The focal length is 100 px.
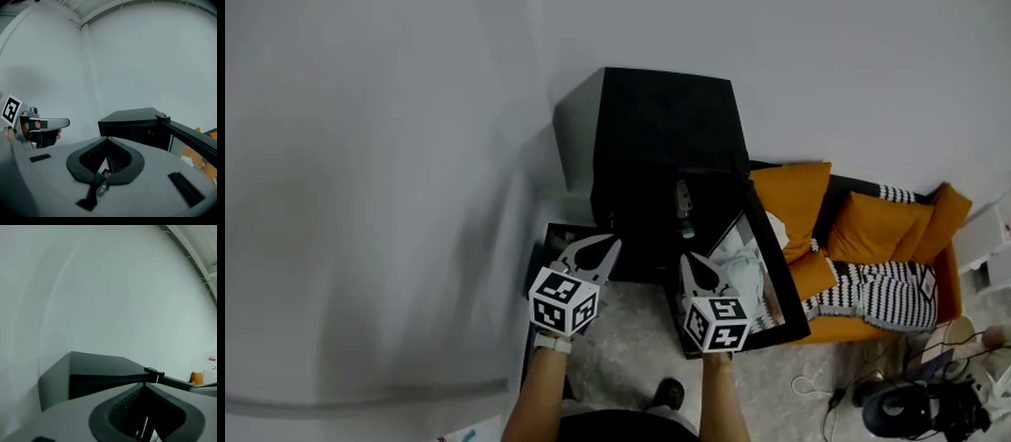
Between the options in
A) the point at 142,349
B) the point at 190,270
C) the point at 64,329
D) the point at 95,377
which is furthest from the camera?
the point at 190,270

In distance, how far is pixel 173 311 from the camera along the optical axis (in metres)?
0.89

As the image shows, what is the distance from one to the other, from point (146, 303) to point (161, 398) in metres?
0.81

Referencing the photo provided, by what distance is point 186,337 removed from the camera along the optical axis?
1.02 meters

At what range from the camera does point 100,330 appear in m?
0.65

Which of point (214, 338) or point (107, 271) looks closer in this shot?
point (107, 271)

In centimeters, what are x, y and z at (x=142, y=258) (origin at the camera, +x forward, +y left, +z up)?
(71.5, -26.1, 69.5)

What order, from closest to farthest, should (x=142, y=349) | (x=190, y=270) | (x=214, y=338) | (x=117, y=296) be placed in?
(x=117, y=296), (x=142, y=349), (x=190, y=270), (x=214, y=338)

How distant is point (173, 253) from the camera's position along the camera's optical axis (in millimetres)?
854

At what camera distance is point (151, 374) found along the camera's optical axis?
1.254ft

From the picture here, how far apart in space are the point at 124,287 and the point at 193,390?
0.73 meters

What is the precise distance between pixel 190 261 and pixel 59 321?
6.655 ft

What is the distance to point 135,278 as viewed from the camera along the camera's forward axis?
708mm

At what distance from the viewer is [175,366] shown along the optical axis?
967 millimetres

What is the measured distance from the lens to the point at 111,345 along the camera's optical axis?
2.228 ft

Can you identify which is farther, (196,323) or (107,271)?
(196,323)

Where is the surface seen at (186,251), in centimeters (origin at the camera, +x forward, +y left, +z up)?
(91.3, -111.8, 138.0)

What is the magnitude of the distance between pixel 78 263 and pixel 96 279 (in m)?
0.16

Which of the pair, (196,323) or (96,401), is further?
(196,323)

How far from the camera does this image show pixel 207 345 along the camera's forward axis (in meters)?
1.39

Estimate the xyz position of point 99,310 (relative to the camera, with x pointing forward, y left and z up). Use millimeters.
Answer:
(637, 64, 147)

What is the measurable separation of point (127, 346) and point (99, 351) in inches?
8.63

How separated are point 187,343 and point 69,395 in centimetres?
145.6
